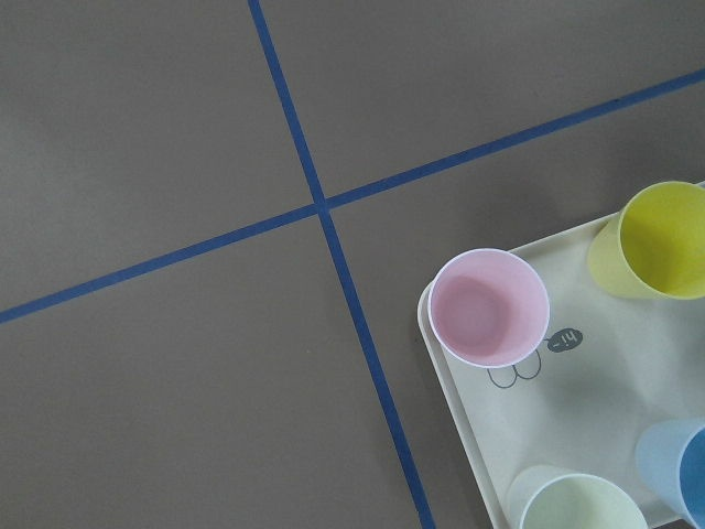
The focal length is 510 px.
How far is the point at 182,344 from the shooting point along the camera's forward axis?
1.397 feet

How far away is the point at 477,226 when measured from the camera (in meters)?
0.424

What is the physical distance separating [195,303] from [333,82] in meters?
0.228

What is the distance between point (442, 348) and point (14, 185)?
16.00 inches

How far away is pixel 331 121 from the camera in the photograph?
45.0 centimetres

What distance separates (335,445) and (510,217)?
0.232 metres

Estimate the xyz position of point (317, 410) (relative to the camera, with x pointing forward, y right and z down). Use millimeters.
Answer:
(408, -28, 114)

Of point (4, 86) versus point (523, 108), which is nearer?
point (523, 108)

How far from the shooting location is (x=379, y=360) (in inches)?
16.17

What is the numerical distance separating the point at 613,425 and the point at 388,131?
296 millimetres

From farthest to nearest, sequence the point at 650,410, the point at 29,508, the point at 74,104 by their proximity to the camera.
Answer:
the point at 74,104, the point at 29,508, the point at 650,410

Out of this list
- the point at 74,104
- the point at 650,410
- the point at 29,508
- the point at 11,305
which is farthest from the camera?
the point at 74,104

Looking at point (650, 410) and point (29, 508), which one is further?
point (29, 508)

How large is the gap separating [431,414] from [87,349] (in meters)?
0.290

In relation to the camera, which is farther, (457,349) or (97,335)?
(97,335)

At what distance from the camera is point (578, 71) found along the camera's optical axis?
1.444 feet

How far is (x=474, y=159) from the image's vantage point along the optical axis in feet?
1.424

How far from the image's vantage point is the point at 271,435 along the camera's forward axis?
40.7 centimetres

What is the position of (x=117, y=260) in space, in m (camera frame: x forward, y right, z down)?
(0.443, -0.204, -0.006)

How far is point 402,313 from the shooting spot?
1.364 feet

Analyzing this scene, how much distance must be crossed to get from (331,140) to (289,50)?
0.317 feet

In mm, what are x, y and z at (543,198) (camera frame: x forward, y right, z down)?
(424, 158, -57)

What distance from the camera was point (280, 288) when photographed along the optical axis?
0.428 meters
